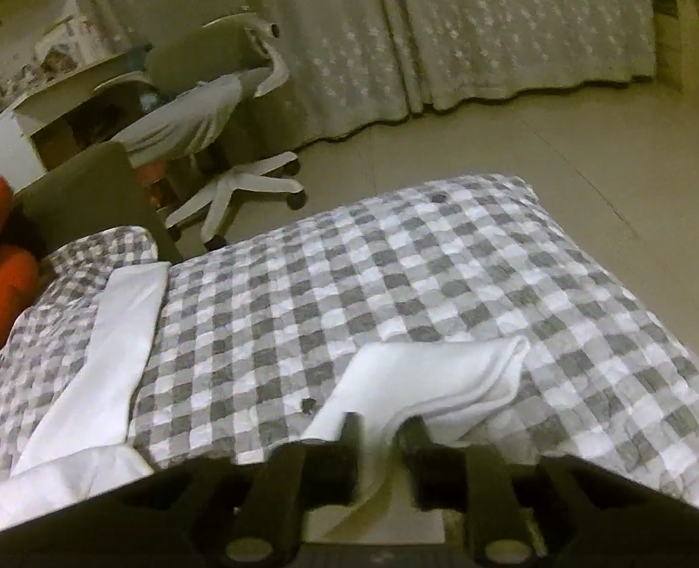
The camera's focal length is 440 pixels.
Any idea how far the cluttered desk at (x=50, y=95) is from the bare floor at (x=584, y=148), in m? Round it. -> 1.6
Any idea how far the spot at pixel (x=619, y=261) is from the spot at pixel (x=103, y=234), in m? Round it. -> 1.0
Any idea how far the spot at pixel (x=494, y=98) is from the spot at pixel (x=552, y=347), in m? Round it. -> 1.7
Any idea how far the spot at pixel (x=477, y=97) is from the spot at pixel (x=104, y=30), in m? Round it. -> 1.6
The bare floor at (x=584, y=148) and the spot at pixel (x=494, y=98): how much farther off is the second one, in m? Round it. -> 0.4
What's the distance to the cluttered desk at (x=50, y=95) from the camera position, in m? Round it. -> 1.0
